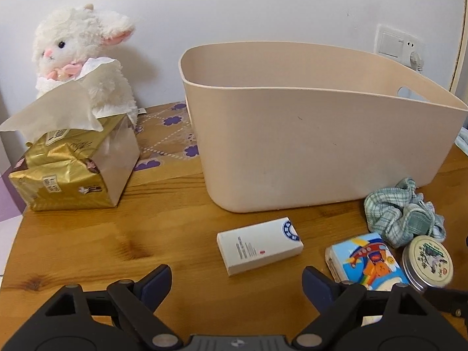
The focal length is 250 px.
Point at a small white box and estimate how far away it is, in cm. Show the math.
Position in the image: (250, 247)
Opposite edges: (221, 255), (296, 232)
Span in pixels = √((296 - 221)² + (255 - 232)²) = 78 px
Physical span ≈ 6.0 cm
Distance = focal length · physical span / span in pixels = 250 · 6.0 / 78 = 19.2 cm
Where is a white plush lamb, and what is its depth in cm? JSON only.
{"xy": [72, 37], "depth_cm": 19.9}
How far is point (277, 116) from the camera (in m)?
0.136
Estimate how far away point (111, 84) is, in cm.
26.2
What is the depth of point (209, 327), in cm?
15.2
